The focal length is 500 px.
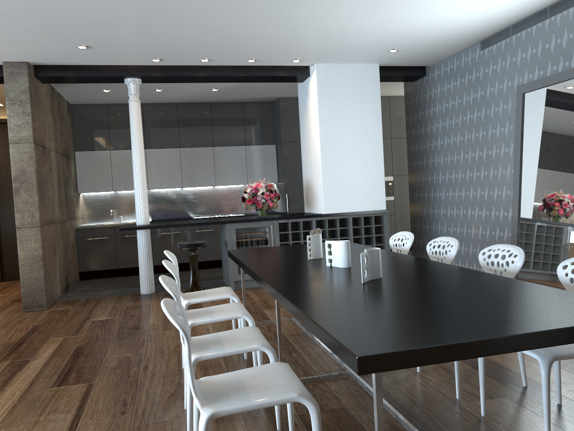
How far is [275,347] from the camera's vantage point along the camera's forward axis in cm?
405

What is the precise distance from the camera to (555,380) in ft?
8.93

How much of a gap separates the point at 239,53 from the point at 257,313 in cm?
315

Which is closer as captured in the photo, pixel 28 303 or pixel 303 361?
pixel 303 361

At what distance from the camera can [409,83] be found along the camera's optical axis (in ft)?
26.3

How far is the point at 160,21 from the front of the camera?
487cm

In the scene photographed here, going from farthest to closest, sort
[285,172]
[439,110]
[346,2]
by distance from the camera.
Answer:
[285,172] > [439,110] > [346,2]

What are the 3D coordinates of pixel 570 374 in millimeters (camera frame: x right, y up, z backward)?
(1795, -1003, -3148)

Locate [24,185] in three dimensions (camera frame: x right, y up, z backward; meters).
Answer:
(-3.16, 0.36, -5.97)

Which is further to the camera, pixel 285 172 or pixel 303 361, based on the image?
pixel 285 172

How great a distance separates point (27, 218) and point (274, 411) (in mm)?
4511

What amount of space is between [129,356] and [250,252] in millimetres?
1324

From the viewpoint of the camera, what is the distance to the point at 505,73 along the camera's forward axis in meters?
5.77

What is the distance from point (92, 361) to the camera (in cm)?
397

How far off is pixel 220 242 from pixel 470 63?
16.2ft

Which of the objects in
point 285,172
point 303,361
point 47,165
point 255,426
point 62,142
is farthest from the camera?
point 285,172

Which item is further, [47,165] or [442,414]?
[47,165]

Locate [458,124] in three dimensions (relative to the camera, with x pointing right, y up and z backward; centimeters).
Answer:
(233, 124, -675)

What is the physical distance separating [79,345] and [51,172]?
3.27 m

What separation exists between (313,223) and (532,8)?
3.57m

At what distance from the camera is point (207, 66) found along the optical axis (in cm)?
673

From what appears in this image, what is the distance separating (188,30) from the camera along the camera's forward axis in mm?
5160

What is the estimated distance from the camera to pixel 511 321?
1.81m
